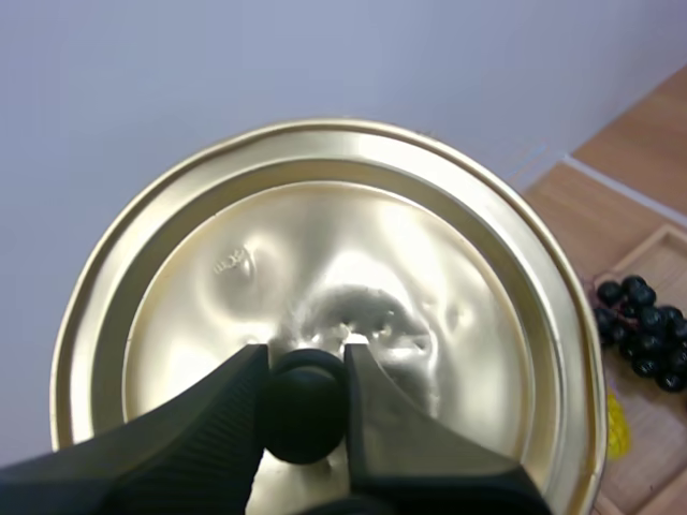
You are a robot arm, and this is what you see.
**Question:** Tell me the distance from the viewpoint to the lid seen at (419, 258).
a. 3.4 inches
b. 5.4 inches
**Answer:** b

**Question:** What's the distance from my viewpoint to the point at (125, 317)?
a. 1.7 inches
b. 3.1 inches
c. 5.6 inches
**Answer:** c

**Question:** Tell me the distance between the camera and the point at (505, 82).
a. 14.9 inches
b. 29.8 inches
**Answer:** a

